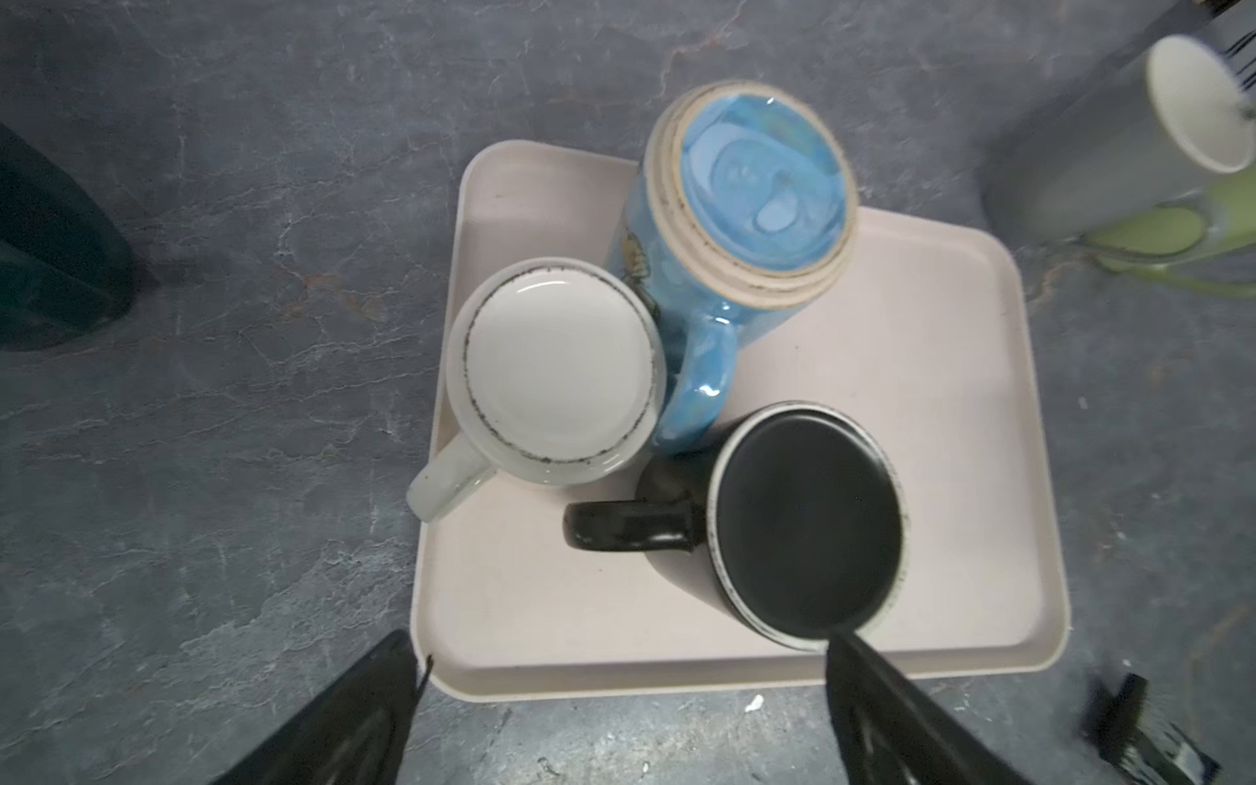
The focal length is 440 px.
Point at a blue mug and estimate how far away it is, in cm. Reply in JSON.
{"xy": [730, 246], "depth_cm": 14.6}
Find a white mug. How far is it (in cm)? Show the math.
Location: (556, 380)
Edges: (496, 274), (549, 483)
Size in pixels = √((549 - 496)² + (483 - 274)²) = 216 px
Actual size ≈ 7.4 cm
Distance = focal length · actual size / size in pixels = 440 · 7.4 / 216 = 15.1 cm
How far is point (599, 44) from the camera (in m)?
0.29
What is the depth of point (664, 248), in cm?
15.1
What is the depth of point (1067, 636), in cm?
28.5
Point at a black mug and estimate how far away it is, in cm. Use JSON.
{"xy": [782, 502], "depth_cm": 15.5}
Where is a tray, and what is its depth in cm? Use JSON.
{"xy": [534, 619], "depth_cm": 21.7}
